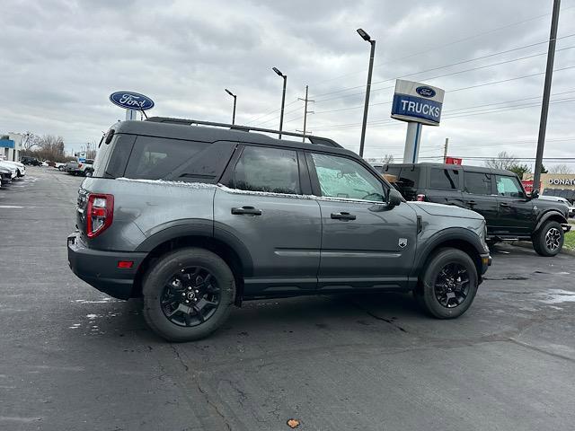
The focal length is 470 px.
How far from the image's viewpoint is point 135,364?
3820mm

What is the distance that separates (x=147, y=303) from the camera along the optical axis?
4.10 meters

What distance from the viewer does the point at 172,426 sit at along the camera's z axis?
9.64 feet

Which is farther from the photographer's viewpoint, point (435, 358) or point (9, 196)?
point (9, 196)

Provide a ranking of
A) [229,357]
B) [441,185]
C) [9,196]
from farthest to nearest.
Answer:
[9,196], [441,185], [229,357]

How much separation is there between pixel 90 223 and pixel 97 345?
1107 mm

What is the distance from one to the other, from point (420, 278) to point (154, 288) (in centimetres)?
301

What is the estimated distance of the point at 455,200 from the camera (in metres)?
10.1

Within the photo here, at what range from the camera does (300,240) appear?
15.1 feet

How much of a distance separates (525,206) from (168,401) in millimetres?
10122

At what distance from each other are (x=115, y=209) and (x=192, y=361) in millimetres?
1436

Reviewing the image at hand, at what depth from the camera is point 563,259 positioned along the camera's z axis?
37.7 ft

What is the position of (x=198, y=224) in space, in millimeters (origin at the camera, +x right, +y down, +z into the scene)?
(-797, 76, 4172)

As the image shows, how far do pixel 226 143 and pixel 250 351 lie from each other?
1968mm

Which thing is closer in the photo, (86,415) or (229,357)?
(86,415)

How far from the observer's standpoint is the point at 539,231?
11336mm

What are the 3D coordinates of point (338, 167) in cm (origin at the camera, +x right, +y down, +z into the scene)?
(55, -52, 505)

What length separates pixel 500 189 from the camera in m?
10.7

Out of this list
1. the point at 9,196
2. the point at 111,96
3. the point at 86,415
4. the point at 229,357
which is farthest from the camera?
the point at 9,196

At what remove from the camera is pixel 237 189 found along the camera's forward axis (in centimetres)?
444

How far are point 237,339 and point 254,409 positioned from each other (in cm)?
135

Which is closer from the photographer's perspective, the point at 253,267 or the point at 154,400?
the point at 154,400

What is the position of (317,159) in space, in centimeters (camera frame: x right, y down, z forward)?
(32, -59, 493)
